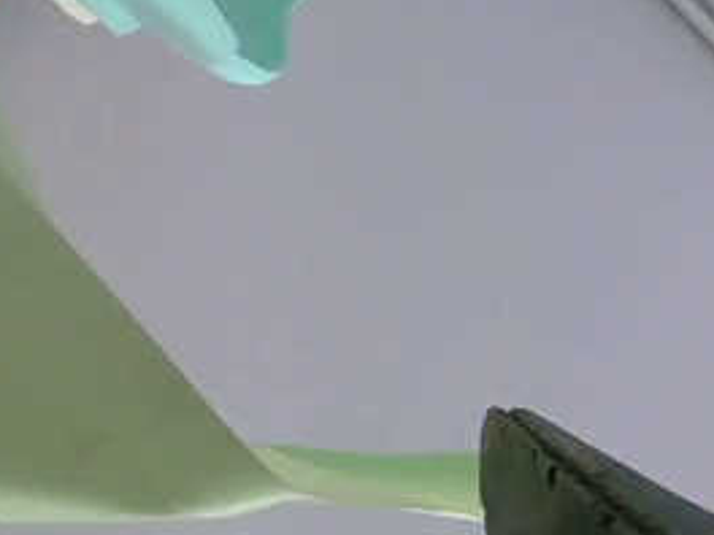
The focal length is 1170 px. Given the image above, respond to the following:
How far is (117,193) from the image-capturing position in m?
0.955

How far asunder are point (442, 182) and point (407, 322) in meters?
0.120

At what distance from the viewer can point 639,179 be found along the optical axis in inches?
40.02

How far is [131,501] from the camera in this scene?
0.120 metres

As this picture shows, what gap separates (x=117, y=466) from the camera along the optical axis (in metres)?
0.120

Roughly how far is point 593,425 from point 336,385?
21.5cm

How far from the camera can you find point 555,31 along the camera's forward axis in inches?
39.42

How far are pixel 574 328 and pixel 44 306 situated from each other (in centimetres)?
92.1

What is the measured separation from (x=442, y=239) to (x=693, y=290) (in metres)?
0.210

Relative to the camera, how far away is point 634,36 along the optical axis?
39.78 inches

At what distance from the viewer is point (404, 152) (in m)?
0.988

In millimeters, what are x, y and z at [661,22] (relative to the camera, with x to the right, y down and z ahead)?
(240, -199, 1013)

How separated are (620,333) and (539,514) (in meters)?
0.910

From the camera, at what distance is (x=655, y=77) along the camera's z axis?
1015mm

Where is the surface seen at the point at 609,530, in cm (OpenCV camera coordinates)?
(2.2, 2.4, 11.2)

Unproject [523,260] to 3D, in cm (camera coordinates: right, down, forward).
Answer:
(13.1, -0.5, 100.6)

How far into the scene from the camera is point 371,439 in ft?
3.264

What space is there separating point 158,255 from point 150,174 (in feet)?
0.222
